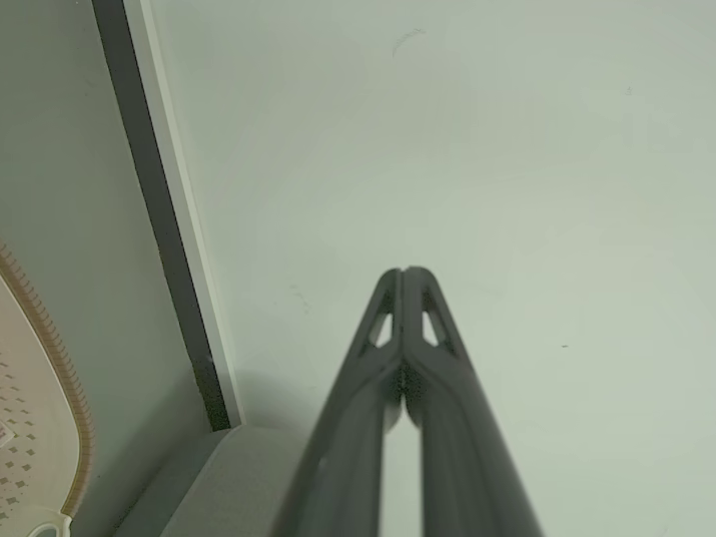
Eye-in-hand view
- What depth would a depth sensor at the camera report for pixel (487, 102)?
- 428 mm
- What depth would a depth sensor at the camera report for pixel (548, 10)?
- 382 mm
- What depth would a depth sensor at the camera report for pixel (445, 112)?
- 444 mm
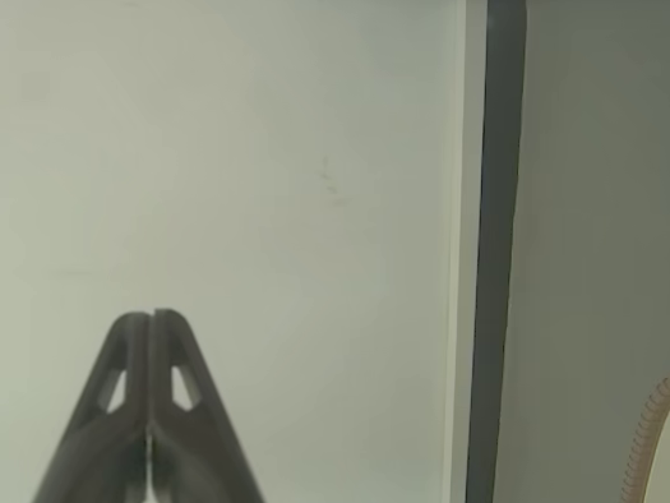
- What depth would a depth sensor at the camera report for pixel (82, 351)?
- 570 mm
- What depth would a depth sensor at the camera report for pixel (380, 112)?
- 636 mm
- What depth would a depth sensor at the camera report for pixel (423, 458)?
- 808 mm
